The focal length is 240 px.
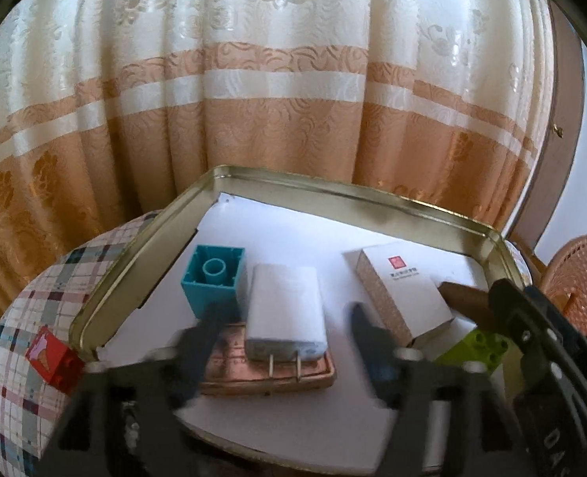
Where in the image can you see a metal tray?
[142, 252]

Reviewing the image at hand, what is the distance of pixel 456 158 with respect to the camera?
1.500 ft

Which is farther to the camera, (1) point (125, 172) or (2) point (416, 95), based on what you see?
(2) point (416, 95)

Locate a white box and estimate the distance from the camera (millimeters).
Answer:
[402,291], 143 millimeters

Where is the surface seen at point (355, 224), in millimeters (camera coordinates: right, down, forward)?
(59, -14, 224)

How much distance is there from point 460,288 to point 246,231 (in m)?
0.185

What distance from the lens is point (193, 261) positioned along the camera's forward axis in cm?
13.2

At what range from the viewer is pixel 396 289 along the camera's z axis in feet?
0.474

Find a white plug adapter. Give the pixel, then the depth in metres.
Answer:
(286,311), 0.115 metres

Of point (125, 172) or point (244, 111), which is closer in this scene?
point (244, 111)

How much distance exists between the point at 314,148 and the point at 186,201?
16.7 centimetres

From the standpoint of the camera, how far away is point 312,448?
0.089 meters

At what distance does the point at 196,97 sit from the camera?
0.221 m

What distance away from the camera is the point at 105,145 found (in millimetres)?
219

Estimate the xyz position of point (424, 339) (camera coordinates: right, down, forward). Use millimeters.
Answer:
(83, 62, 125)

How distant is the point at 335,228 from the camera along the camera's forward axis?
0.221 meters

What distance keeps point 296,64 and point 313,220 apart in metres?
0.184

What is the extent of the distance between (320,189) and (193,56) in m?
0.204

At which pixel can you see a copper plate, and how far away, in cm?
(268, 378), 10.5 cm

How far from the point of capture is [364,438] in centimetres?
9.3

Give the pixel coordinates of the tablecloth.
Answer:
(28, 319)

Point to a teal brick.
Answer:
(213, 280)

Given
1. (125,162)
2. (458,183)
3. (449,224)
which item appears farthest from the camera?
(458,183)
